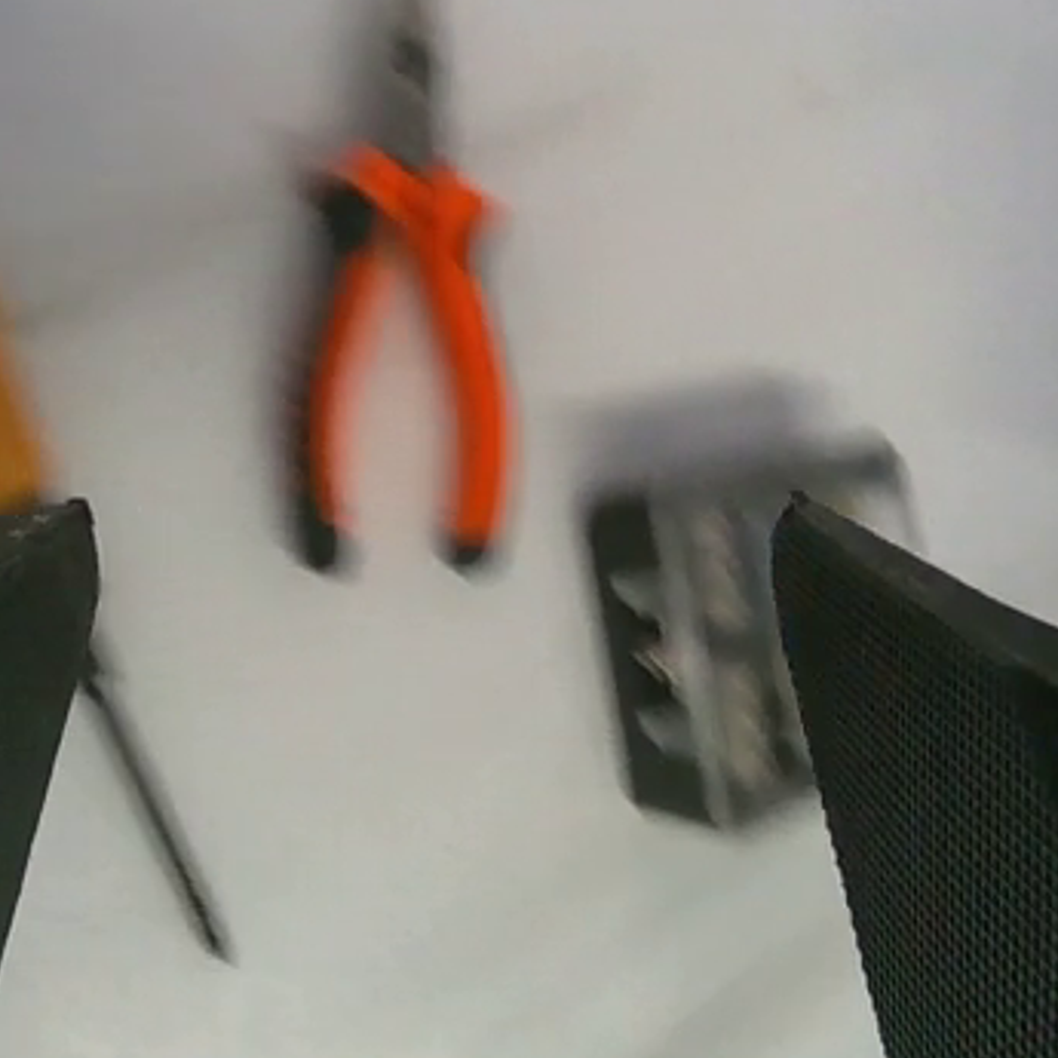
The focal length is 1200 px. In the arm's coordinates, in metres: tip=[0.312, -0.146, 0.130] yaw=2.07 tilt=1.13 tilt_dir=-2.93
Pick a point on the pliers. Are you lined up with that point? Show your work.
Pliers: pixel (394, 191)
Spot straight below the gripper: (110, 543)
Offset right in the image ≈ 0.057 m
Offset up in the image ≈ 0.081 m
Image right, in the arm's axes = (cos(yaw), sin(yaw)) = (cos(2.07), sin(2.07)) = (-0.479, 0.878)
Image up, in the arm's axes = (-sin(yaw), cos(yaw)) = (-0.878, -0.479)
Move = offset right × image right + offset up × image up = 0.057 × (-0.479, 0.878) + 0.081 × (-0.878, -0.479) = (-0.098, 0.011) m
Goal = tip + move = (0.312, -0.146) + (-0.098, 0.011) = (0.214, -0.135) m
Length of the move = √((-0.098)² + 0.011²) = 0.099 m
Lined up (within 0.02 m)? 0.099 ≥ 0.02, so no
